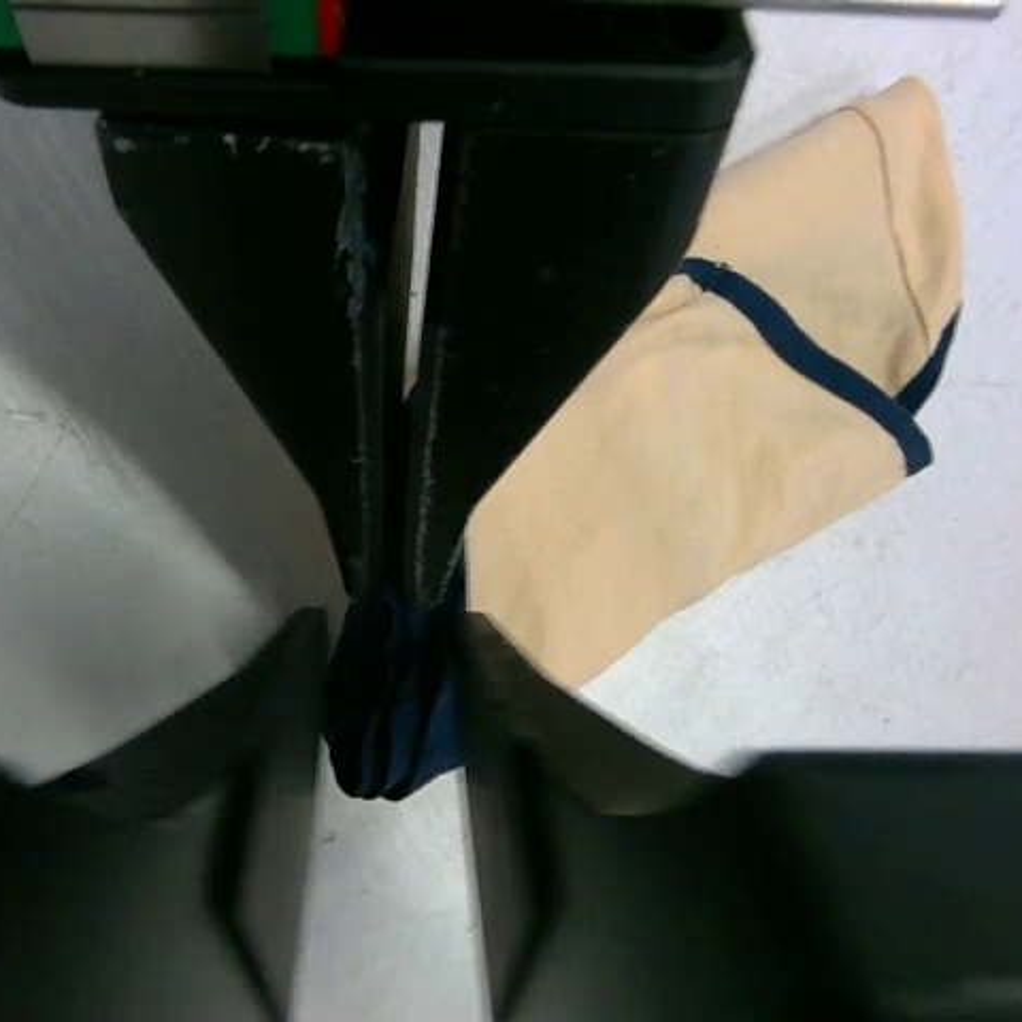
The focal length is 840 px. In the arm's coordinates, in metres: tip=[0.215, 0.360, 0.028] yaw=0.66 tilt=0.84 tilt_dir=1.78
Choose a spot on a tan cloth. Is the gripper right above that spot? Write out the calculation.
Tan cloth: at (697, 456)
Where the gripper would land: (375, 613)
Gap right in the picture: about 0.086 m
Gap up in the picture: about 0.026 m
Picture right, in the arm's axes = (cos(yaw), sin(yaw)) = (cos(0.66), sin(0.66)) = (0.790, 0.613)
Picture up, in the arm's axes = (-sin(yaw), cos(yaw)) = (-0.613, 0.790)
Move = gap right * picture right + gap up * picture up = 0.086 * (0.790, 0.613) + 0.026 * (-0.613, 0.790) = (0.052, 0.073) m
Target = tip + move = (0.215, 0.360) + (0.052, 0.073) = (0.267, 0.433) m
Length of the move = sqrt(0.052^2 + 0.073^2) = 0.090 m
Lined up (within 0.02 m)? 0.090 >= 0.02, so no
